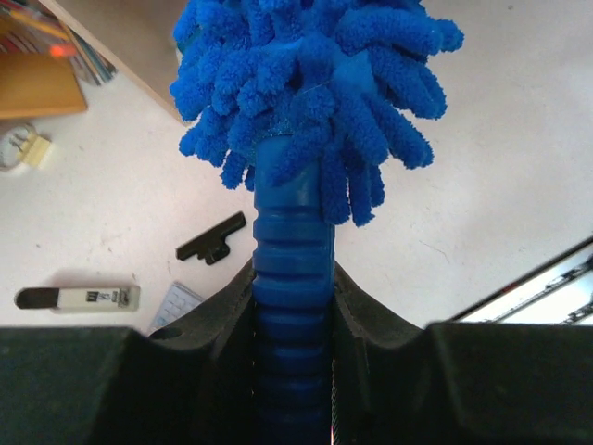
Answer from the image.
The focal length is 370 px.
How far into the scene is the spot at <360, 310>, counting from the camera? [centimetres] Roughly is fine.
Close to 9 centimetres.
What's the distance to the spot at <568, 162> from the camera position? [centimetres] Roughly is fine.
Its depth is about 35 centimetres.
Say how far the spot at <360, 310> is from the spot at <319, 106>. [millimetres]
That's roughly 55 millimetres.
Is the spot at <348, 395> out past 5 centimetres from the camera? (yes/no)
Yes.
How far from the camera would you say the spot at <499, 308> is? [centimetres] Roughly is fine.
34 centimetres, roughly.
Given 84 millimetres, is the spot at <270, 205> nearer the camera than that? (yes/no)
No.
